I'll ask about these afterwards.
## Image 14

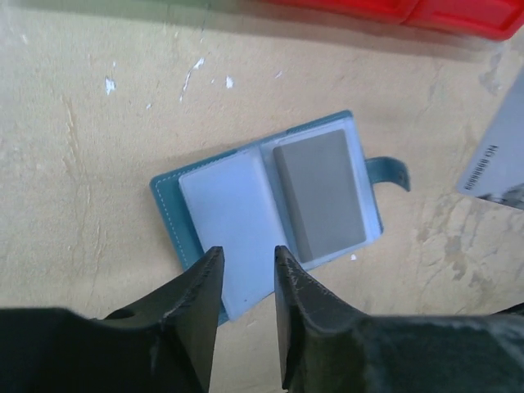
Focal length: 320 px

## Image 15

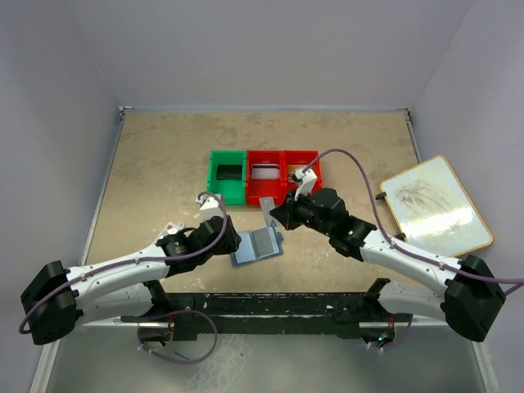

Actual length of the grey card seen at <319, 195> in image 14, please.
Along its longest axis, the grey card seen at <319, 195> in image 14 measures 85 mm.
